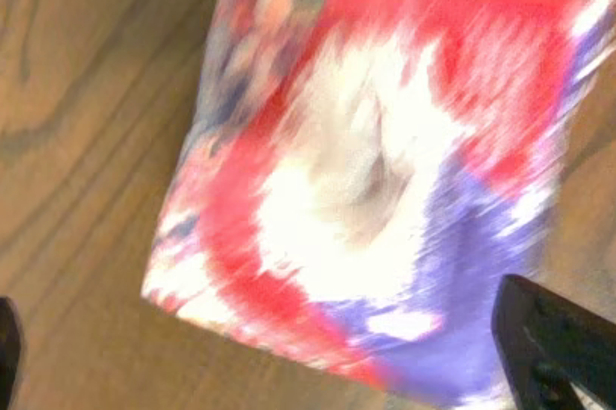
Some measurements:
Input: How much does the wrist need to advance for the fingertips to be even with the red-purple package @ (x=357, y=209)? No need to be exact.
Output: 0.06 metres
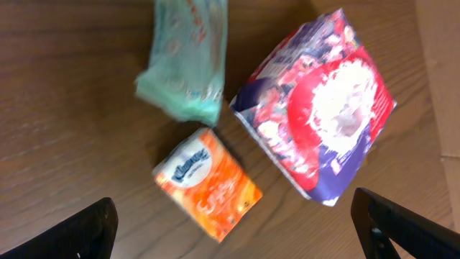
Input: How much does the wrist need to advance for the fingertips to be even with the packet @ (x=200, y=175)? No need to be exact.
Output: 0.07 metres
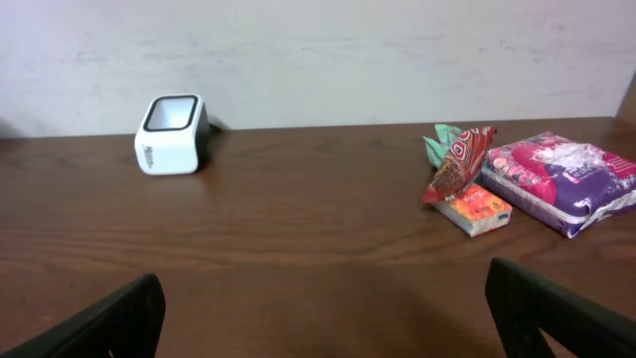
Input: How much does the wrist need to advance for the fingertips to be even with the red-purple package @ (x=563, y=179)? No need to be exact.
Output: 0.23 metres
